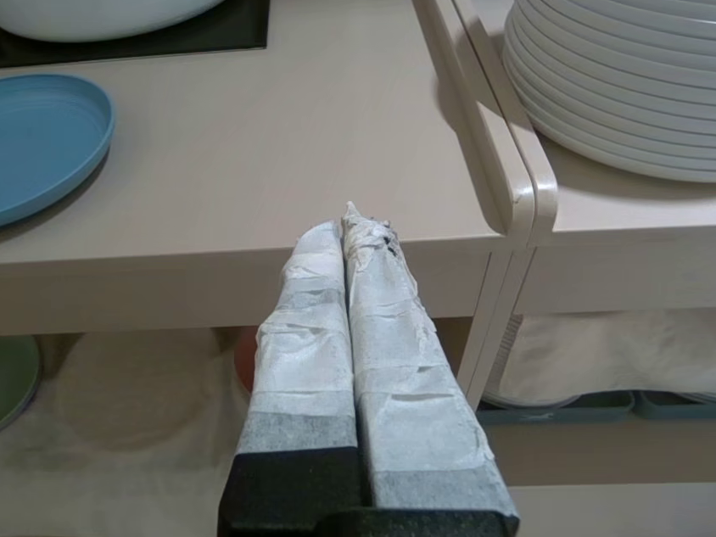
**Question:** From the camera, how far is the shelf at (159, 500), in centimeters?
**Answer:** About 71.5 cm from the camera.

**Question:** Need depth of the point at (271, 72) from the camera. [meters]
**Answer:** I'd say 0.495 m.

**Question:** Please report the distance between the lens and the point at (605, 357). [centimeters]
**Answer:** Close to 67.2 cm.

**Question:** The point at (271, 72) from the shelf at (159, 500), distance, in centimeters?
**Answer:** About 57.4 cm apart.

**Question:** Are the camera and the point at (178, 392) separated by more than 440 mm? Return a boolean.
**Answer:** true

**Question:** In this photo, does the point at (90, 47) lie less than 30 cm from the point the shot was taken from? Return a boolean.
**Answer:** false

